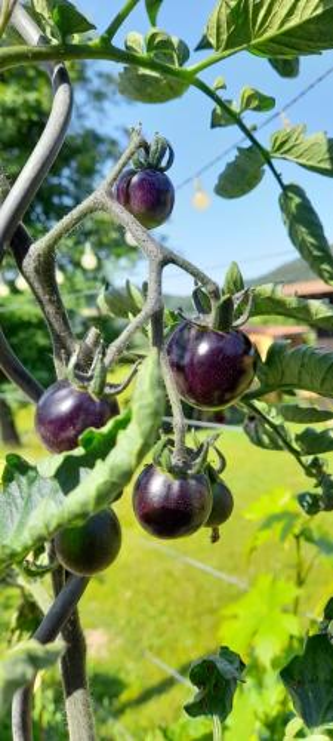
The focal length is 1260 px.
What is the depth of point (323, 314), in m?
0.484
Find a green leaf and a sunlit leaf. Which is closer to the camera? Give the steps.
Green leaf: pixel (262, 618), depth ≈ 103.1 cm
Sunlit leaf: pixel (215, 683), depth ≈ 52.2 cm
Depths: 52.2 < 103.1
Answer: sunlit leaf
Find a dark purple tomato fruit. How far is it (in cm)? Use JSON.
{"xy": [210, 365], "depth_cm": 42.6}
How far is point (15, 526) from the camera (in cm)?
36.0
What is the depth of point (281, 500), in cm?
121.4
